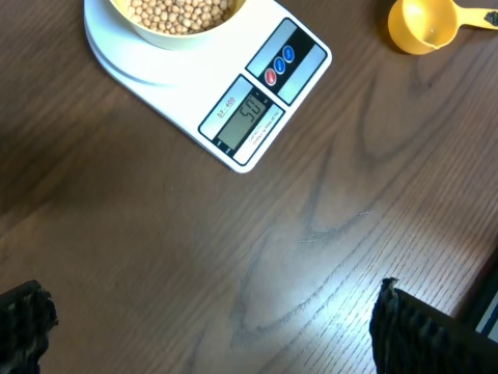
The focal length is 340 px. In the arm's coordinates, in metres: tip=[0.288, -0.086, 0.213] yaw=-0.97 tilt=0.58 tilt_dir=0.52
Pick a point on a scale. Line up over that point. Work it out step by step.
Scale: pixel (227, 87)
Going straight down, the gripper lands at: (201, 252)
Error right in the picture ≈ 0.020 m
Error up in the picture ≈ 0.149 m
Picture right, in the arm's axes = (cos(yaw), sin(yaw)) = (cos(-0.97), sin(-0.97)) = (0.565, -0.825)
Picture up, in the arm's axes = (-sin(yaw), cos(yaw)) = (0.825, 0.565)
Move = error right × picture right + error up × picture up = 0.020 × (0.565, -0.825) + 0.149 × (0.825, 0.565) = (0.134, 0.068) m
Target = tip + move = (0.288, -0.086) + (0.134, 0.068) = (0.422, -0.018) m
Length of the move = √(0.134² + 0.068²) = 0.150 m
Lined up already (within 0.02 m)? 0.150 ≥ 0.02, so no
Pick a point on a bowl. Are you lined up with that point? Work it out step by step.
Bowl: pixel (169, 42)
Going straight down, the gripper lands at: (201, 252)
Error right in the picture ≈ -0.030 m
Error up in the picture ≈ 0.166 m
Picture right, in the arm's axes = (cos(yaw), sin(yaw)) = (cos(-0.97), sin(-0.97)) = (0.565, -0.825)
Picture up, in the arm's axes = (-sin(yaw), cos(yaw)) = (0.825, 0.565)
Move = error right × picture right + error up × picture up = -0.030 × (0.565, -0.825) + 0.166 × (0.825, 0.565) = (0.120, 0.119) m
Target = tip + move = (0.288, -0.086) + (0.120, 0.119) = (0.408, 0.033) m
Length of the move = √(0.120² + 0.119²) = 0.169 m
Lined up (within 0.02 m)? 0.169 ≥ 0.02, so no
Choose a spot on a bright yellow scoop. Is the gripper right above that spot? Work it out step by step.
Bright yellow scoop: pixel (425, 21)
Going straight down, the gripper lands at: (201, 252)
Error right in the picture ≈ 0.221 m
Error up in the picture ≈ 0.233 m
Picture right, in the arm's axes = (cos(yaw), sin(yaw)) = (cos(-0.97), sin(-0.97)) = (0.565, -0.825)
Picture up, in the arm's axes = (-sin(yaw), cos(yaw)) = (0.825, 0.565)
Move = error right × picture right + error up × picture up = 0.221 × (0.565, -0.825) + 0.233 × (0.825, 0.565) = (0.317, -0.051) m
Target = tip + move = (0.288, -0.086) + (0.317, -0.051) = (0.605, -0.137) m
Length of the move = √(0.317² + (-0.051)²) = 0.321 m
Lined up (within 0.02 m)? 0.321 ≥ 0.02, so no
